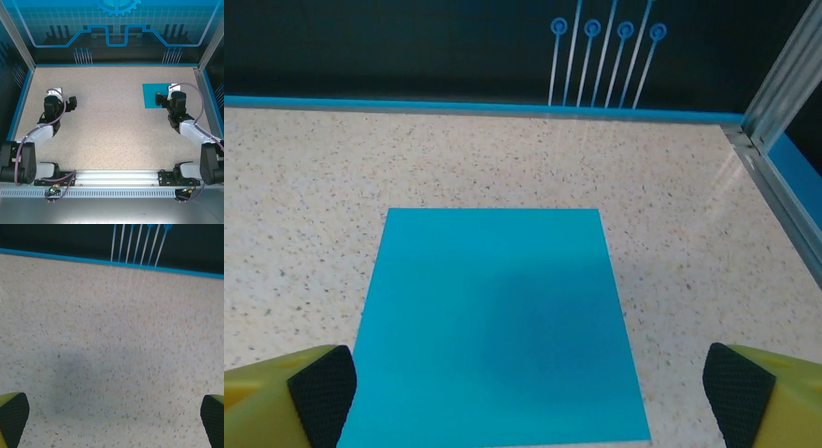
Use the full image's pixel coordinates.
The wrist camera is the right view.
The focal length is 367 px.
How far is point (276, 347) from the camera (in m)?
0.242
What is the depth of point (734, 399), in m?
0.080
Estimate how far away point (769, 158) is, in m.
0.427
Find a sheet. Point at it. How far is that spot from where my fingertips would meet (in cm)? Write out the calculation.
Where the fingertips would meet: at (530, 363), depth: about 9.3 cm
Sheet: at (496, 327), depth: about 26.1 cm
Ahead = object depth - fingertip depth = 26.1 - 9.3 = 16.8 cm
Right of the fingertips: about -2.1 cm
Down from the fingertips: about 3.6 cm
Distance = sqrt(ahead^2 + right^2 + down^2) = sqrt(16.8^2 + (-2.1)^2 + 3.6^2) = 17.3 cm
